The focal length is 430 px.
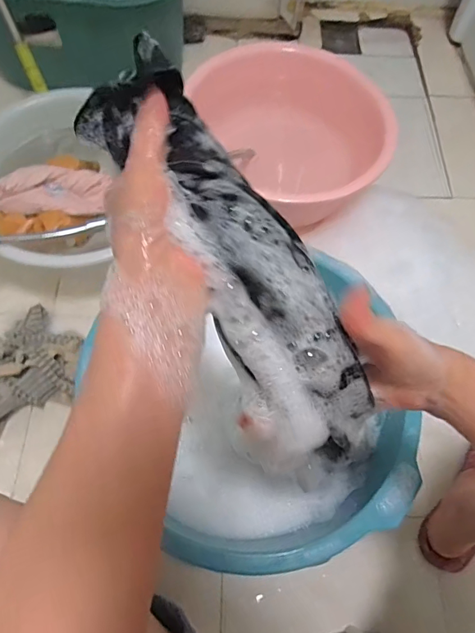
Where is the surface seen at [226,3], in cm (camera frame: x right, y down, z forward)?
(-2.4, -69.9, 96.9)

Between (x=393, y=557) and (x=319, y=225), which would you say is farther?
(x=319, y=225)

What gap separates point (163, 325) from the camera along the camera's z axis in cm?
22.3

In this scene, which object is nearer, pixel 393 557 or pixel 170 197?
pixel 170 197

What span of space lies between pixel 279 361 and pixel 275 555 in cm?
26.5

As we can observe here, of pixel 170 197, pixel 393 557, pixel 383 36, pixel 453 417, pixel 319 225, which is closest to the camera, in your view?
pixel 170 197

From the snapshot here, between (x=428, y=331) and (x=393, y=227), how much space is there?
7.61 inches

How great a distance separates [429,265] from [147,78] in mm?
640

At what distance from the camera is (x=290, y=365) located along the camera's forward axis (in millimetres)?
270

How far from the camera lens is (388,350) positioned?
0.275m

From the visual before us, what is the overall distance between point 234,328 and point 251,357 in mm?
21

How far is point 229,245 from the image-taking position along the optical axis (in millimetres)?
240

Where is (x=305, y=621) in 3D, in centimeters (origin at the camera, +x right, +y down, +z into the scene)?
(9.0, 40.3, 57.4)

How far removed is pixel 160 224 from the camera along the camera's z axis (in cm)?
23.3

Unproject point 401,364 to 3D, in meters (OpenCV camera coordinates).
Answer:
(0.106, 0.031, 0.283)

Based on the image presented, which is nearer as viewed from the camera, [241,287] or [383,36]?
[241,287]

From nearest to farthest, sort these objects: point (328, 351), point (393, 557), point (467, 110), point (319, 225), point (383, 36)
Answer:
point (328, 351) < point (393, 557) < point (319, 225) < point (467, 110) < point (383, 36)

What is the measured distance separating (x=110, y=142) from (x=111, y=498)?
0.192 metres

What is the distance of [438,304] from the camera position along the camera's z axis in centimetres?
73.0

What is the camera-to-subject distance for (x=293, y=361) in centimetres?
26.9

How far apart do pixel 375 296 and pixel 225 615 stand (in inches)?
18.01

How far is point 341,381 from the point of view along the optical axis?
28.9cm
